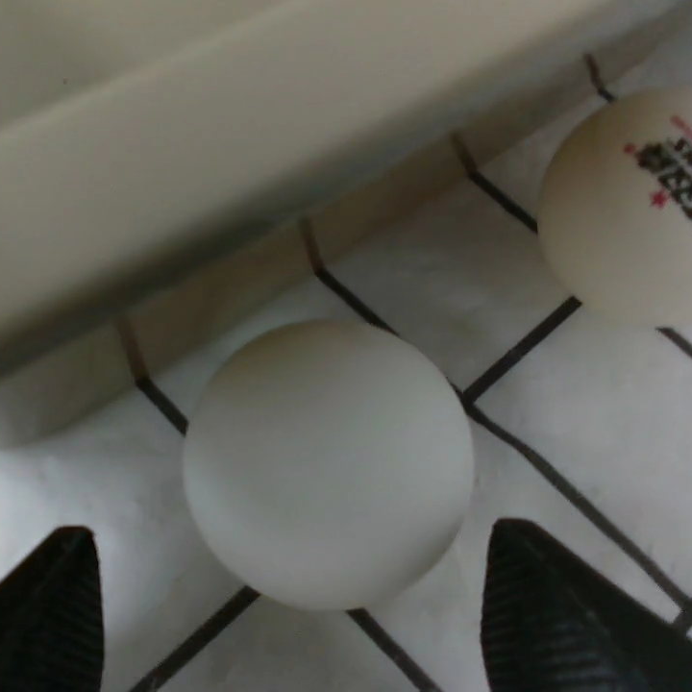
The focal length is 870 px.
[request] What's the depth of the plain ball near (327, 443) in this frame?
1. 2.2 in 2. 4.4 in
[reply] 2. 4.4 in
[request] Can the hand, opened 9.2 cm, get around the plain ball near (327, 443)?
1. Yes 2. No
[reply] 1. Yes
